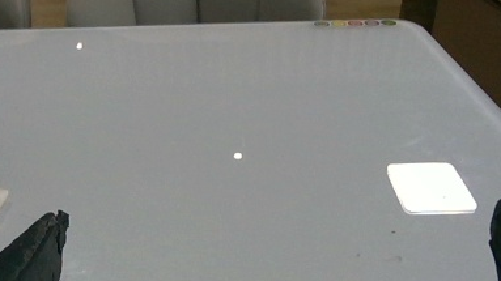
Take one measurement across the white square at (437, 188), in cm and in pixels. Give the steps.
Real span ~ 7.3 cm
Edges: (394, 188), (467, 188)
Span in pixels = 467 - 394 = 73 px
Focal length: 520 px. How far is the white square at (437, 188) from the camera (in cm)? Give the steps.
Depth = focal length * real span / span in pixels = 520 * 7.3 / 73 = 52.0 cm
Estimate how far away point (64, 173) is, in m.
0.538
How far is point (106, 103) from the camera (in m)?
0.663
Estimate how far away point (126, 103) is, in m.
0.663
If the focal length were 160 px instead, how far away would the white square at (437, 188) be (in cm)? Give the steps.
Depth = focal length * real span / span in pixels = 160 * 7.3 / 73 = 16.0 cm
